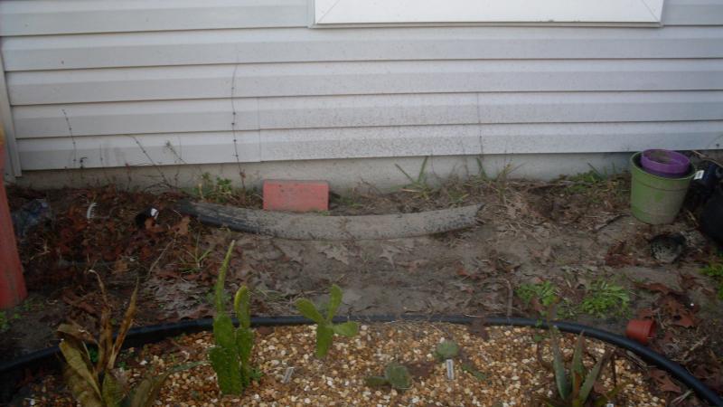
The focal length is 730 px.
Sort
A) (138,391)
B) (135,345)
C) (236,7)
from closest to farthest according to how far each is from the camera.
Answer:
(138,391) → (135,345) → (236,7)

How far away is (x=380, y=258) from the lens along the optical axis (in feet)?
13.7

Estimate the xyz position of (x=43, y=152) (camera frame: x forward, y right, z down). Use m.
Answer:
(4.48, -1.96, -0.31)

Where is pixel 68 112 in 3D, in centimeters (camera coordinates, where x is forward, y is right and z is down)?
(441, -178, -55)

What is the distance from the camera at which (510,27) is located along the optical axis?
4.43 meters

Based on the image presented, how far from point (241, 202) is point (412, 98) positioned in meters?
1.26

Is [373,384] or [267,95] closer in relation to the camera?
[373,384]

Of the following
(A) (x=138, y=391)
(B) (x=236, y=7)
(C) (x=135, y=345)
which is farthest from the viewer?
(B) (x=236, y=7)

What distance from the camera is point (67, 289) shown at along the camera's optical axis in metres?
3.72

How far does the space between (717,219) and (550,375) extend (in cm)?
170

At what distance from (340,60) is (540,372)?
2165mm

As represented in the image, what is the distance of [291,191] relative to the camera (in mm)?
4586

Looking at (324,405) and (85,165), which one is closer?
(324,405)

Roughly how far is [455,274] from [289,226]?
3.43 feet

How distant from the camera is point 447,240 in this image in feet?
14.2

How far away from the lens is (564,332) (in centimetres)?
357

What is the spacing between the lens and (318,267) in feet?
13.4

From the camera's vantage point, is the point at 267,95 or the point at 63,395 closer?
the point at 63,395

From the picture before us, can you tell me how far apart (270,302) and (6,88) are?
2.08 m

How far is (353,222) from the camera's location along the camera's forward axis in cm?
445

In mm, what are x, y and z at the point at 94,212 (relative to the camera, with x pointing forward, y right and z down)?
(4352, -1597, 51)

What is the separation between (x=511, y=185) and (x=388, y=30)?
4.29 ft

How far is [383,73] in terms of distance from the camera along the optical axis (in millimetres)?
4457
